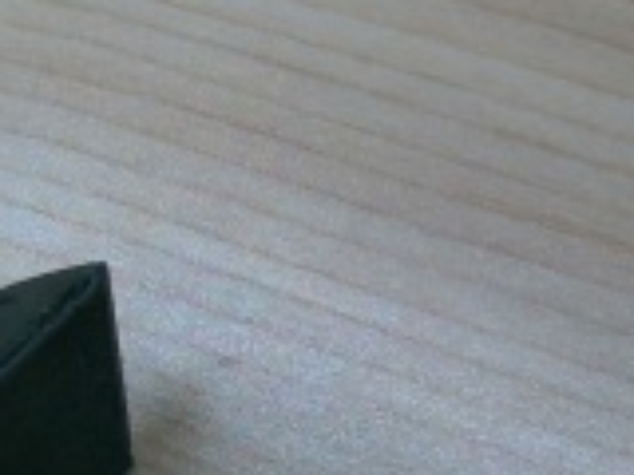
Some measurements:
Depth reading at the point at (394, 49) (cm)? No need to be exact. 12
Would you say the point at (112, 381) is behind the point at (493, 176), depth-wise, from the camera's view? Reply YES or NO. NO
For this image, determine the depth of the point at (263, 136). [cm] No need to be exact. 12
Need depth of the point at (37, 124) from the camera. [cm] No need to be exact. 13
